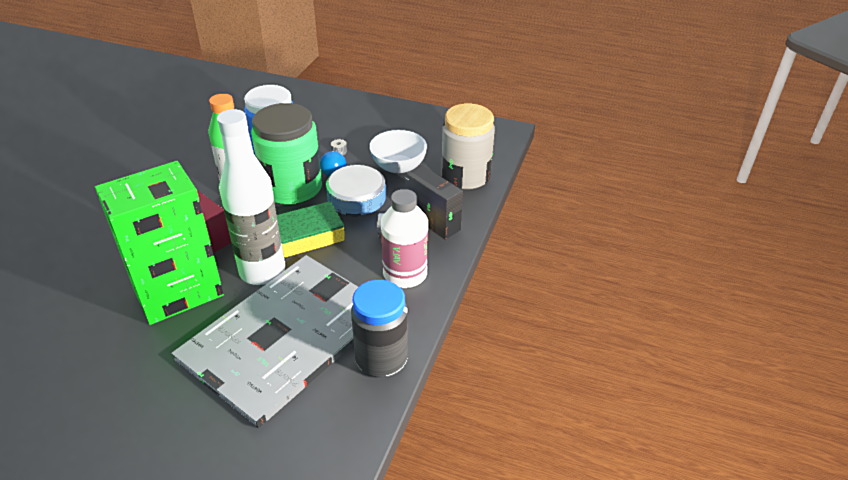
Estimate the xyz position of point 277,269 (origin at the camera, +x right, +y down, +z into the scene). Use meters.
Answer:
(-0.188, 0.038, 0.896)

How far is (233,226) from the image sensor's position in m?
0.836

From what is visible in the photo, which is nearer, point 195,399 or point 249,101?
point 195,399

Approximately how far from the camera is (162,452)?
0.714 meters

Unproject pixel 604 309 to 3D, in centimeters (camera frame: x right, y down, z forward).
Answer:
(44.3, 17.1, 171.2)

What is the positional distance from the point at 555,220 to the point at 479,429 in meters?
0.728

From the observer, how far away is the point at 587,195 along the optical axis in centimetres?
205.3

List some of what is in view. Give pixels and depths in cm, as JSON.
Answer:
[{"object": "bottle", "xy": [404, 240], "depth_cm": 84.1}, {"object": "jar", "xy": [379, 327], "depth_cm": 73.0}]

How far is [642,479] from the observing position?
1.372m

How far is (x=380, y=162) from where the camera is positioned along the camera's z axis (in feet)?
3.442

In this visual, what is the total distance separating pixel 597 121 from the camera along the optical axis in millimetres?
2359

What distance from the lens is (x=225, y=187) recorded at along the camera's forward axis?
31.66 inches

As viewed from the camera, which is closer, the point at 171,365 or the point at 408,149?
the point at 171,365

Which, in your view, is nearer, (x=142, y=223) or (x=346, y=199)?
(x=142, y=223)

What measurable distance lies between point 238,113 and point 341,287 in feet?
0.812

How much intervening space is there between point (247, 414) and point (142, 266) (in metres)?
0.210

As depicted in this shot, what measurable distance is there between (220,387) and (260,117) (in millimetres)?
389

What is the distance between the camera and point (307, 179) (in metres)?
0.997
